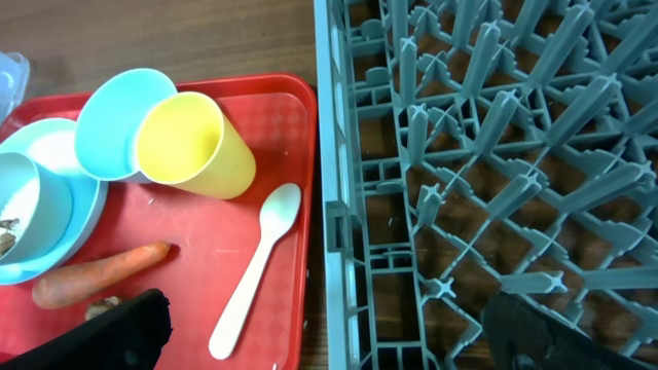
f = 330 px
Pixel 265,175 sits 319 millimeters from the camera.
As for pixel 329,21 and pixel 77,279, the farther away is pixel 77,279.
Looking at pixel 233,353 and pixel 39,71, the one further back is pixel 39,71.
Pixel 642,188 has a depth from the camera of 235 millimeters.
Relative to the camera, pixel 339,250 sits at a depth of 187 millimeters.
